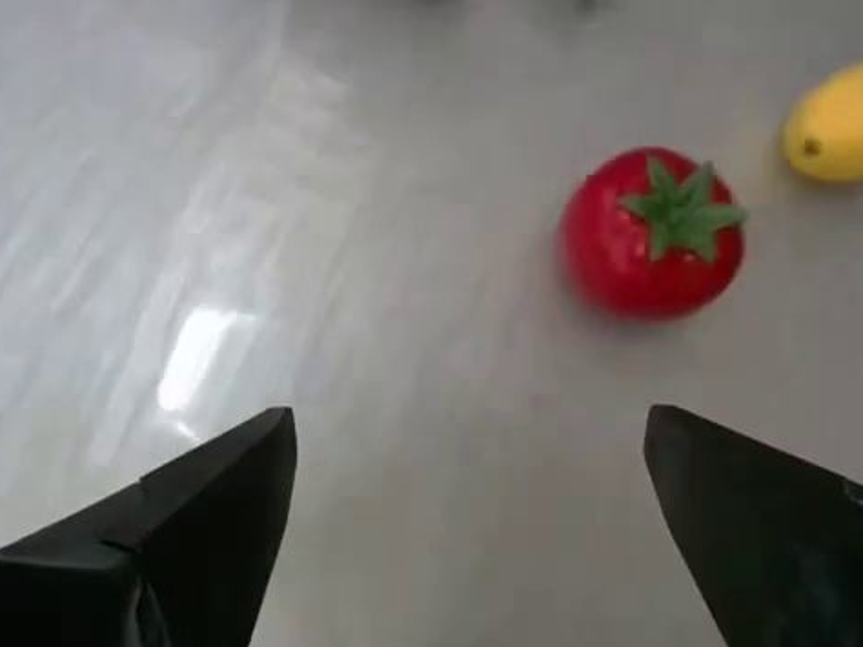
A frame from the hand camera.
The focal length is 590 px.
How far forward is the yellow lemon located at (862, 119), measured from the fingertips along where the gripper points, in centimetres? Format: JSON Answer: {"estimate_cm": 17.5}
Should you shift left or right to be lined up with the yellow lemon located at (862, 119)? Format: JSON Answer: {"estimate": "right"}
